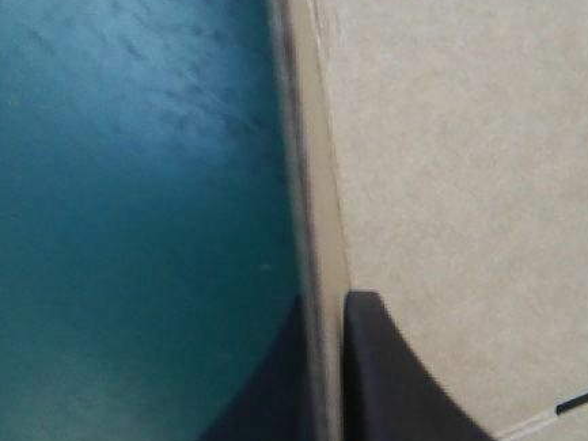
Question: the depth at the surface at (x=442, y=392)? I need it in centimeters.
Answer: 8.5 centimeters.

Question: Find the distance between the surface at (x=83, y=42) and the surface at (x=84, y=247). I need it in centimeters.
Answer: About 6.4 centimeters apart.

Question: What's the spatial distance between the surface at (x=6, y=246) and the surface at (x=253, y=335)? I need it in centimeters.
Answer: About 8.0 centimeters.

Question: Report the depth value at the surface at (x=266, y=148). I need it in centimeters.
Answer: It's 21.6 centimeters away.

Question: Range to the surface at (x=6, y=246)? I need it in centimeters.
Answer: I'd estimate 21.2 centimeters.

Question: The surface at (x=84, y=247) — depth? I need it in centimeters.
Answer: 21.4 centimeters or so.

